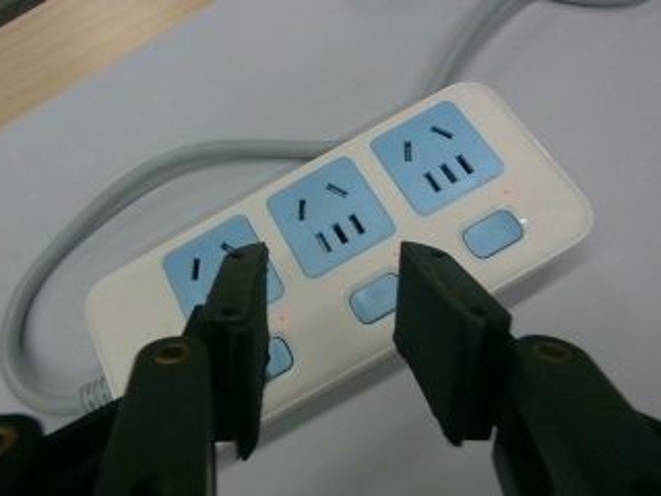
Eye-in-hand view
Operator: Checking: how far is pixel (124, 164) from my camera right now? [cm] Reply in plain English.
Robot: Looks like 20.4 centimetres.
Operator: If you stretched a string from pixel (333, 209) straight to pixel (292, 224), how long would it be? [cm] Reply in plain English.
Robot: I'd say 1.5 centimetres.
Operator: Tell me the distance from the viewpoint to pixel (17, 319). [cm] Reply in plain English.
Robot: Somewhere near 17.8 centimetres.
